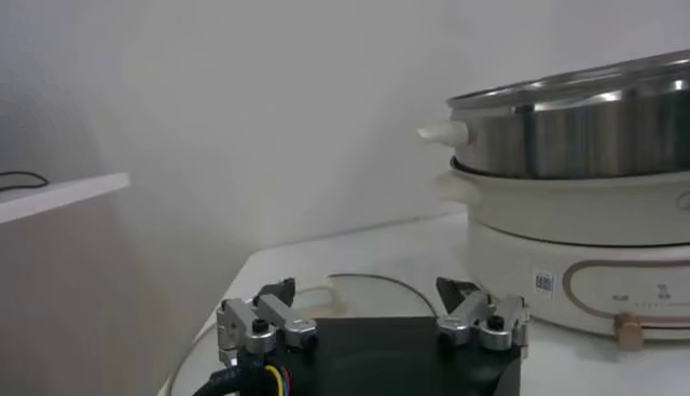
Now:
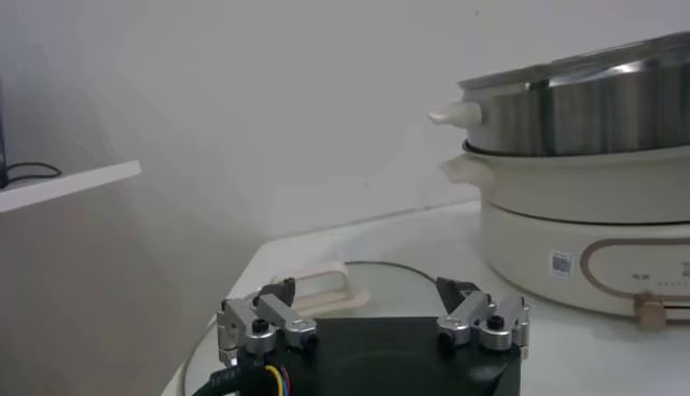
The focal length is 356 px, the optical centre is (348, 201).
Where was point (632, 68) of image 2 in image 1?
[612, 97]
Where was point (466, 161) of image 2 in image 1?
[453, 179]
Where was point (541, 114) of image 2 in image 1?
[526, 137]
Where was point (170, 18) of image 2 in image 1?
[163, 26]
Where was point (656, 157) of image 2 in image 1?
[634, 184]
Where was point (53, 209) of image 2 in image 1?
[39, 215]
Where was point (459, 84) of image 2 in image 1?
[448, 102]
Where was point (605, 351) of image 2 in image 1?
[585, 370]
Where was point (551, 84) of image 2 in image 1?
[536, 109]
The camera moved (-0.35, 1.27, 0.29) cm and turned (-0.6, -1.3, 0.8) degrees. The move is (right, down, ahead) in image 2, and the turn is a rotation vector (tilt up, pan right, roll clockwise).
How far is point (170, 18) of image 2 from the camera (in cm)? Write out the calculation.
Match in image 1: (163, 26)
Lens distortion: small
With the camera's turn undone = (163, 26) rotated by (0.6, 1.3, -0.8) degrees = (170, 26)
Disparity in y = 26 - 18 = 8 px, too small to triangulate
Depth by eye ~ 61.3 cm
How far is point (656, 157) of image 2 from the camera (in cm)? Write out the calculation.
Match in image 1: (634, 184)
Lens distortion: small
With the camera's turn undone = (634, 184) rotated by (0.6, 1.3, -0.8) degrees = (647, 176)
Disparity in y = 176 - 157 = 19 px
Pixels from centre = 176 - 201 = -25 px
Depth = (focal length * move down - pixels from centre * move ahead) / disparity = (356 * 1.27 - (-25) * 0.29) / 19 = (452.12 - (-7.25)) / 19 = 459.37 / 19 = 24.2 cm
